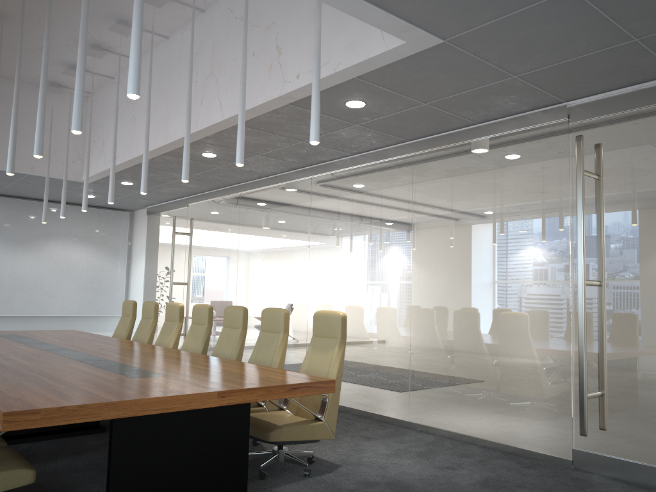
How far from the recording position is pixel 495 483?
480 centimetres

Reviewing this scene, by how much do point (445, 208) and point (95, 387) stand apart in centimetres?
433

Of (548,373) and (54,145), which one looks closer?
(548,373)

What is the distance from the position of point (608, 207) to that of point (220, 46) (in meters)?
4.51

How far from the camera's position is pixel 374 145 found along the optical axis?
7350mm

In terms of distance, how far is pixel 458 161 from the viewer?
21.5ft

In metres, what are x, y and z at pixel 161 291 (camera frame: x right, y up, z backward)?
(-3.58, -0.99, -12.24)

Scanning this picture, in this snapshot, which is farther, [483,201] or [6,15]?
[6,15]

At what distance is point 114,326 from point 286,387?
10570 mm

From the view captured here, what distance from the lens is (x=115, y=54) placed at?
825 cm

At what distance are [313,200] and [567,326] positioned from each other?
13.9ft

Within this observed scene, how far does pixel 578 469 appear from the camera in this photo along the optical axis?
5259 mm

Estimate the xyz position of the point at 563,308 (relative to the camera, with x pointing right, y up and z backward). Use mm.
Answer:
(2270, -602, -5479)

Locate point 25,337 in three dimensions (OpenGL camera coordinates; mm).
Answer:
(-4034, -1219, -7588)

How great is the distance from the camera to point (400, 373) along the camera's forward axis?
6.96 metres

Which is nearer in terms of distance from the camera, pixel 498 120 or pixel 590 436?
pixel 590 436

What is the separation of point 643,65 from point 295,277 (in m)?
5.45

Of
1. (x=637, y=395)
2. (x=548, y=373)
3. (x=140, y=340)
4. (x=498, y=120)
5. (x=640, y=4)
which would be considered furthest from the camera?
(x=140, y=340)

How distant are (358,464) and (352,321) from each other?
8.65 feet

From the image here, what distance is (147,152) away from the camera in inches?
251

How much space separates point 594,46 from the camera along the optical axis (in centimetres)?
436

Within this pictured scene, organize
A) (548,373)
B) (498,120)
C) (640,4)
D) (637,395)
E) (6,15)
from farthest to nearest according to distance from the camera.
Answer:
(6,15), (498,120), (548,373), (637,395), (640,4)

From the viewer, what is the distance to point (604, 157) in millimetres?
5329
